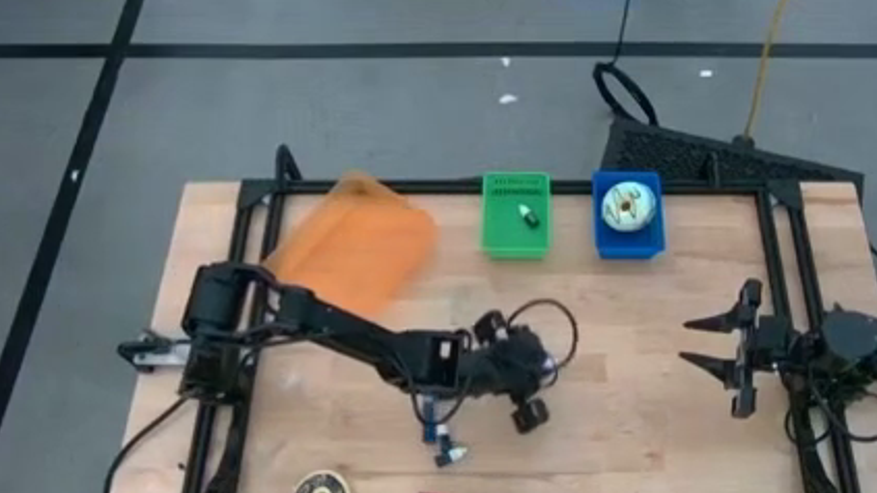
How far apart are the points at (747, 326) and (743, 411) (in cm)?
12.2
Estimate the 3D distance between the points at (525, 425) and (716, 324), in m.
0.292
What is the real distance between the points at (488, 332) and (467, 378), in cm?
14.5
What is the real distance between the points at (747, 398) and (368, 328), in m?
0.472
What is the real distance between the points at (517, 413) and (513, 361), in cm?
13.2
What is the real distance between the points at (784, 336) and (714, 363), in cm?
9.9
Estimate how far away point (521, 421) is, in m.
0.920
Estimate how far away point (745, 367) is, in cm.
86.1
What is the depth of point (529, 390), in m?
0.927
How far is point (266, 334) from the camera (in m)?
0.703
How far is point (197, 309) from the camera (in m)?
0.681
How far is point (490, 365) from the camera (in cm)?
79.9
